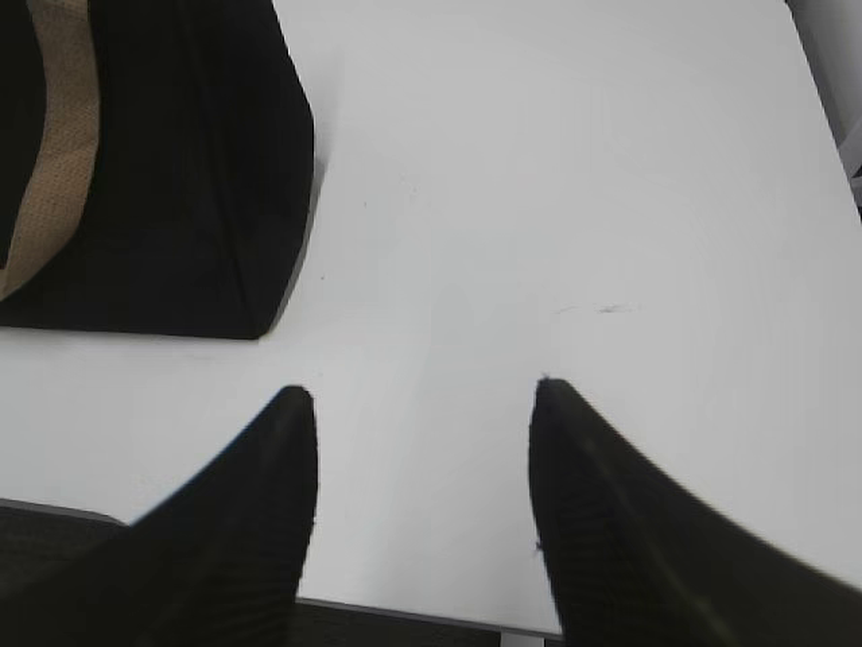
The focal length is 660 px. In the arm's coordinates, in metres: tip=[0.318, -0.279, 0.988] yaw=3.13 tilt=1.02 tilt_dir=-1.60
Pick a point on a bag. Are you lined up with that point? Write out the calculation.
Bag: at (163, 163)
Where the gripper would land, going straight down: (403, 628)
Offset right in the image ≈ -0.110 m
Offset up in the image ≈ 0.172 m
Image right, in the arm's axes = (cos(yaw), sin(yaw)) = (cos(3.13), sin(3.13)) = (-1.000, 0.012)
Image up, in the arm's axes = (-sin(yaw), cos(yaw)) = (-0.012, -1.000)
Move = offset right × image right + offset up × image up = -0.110 × (-1.000, 0.012) + 0.172 × (-0.012, -1.000) = (0.108, -0.173) m
Target = tip + move = (0.318, -0.279) + (0.108, -0.173) = (0.426, -0.452) m
Distance to move = √(0.108² + (-0.173)²) = 0.204 m
Lined up (within 0.02 m)? 0.204 ≥ 0.02, so no
